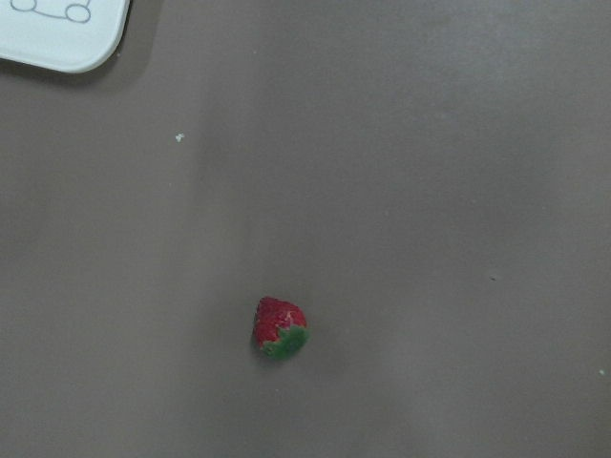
The actual distance between the surface at <395, 139> and the surface at <273, 156> is close to 77 mm.
From the surface at <512, 187> to the surface at <293, 259> it is 139 mm.
The vector from the surface at <198, 188> to the surface at <501, 377> has a length of 222 mm.
In this image, the depth of the surface at <512, 187> is roughly 263 mm.
The z-distance from the camera to the surface at <395, 139> is 271 mm.
Along the camera's viewing axis, the surface at <501, 377> is 265 mm out.
The surface at <273, 156> lies at roughly 281 mm from the camera.
